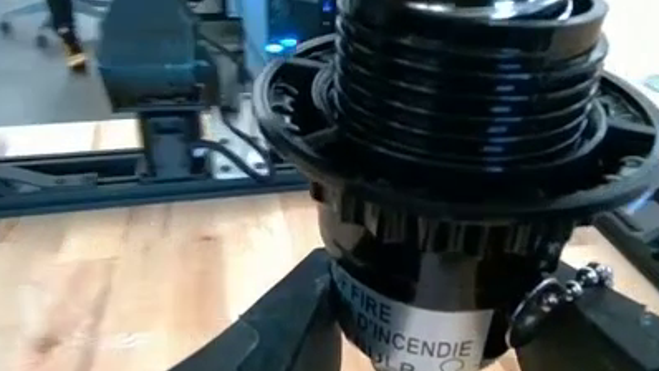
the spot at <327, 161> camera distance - 7.1 centimeters.
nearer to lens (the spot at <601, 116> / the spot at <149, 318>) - The spot at <601, 116>.
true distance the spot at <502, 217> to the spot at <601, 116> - 2.8 centimeters.
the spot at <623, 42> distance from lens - 72.3 centimeters.
